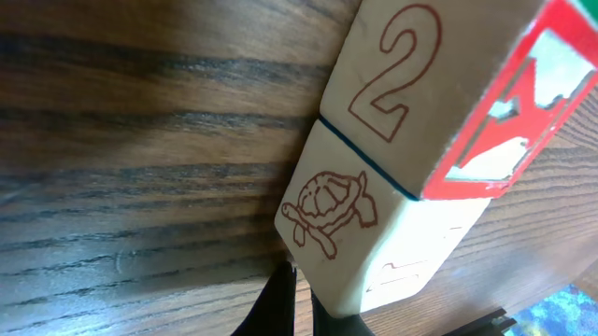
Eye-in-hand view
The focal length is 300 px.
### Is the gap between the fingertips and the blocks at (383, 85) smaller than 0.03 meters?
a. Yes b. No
b.

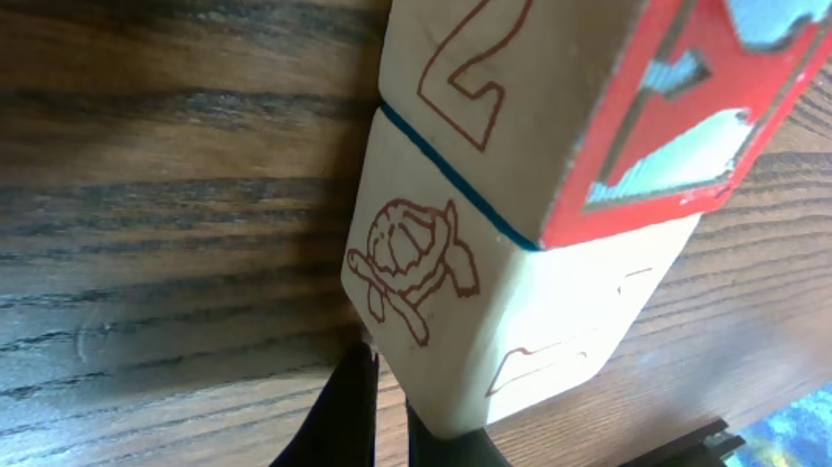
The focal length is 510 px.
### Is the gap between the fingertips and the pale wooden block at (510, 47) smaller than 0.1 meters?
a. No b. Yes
b.

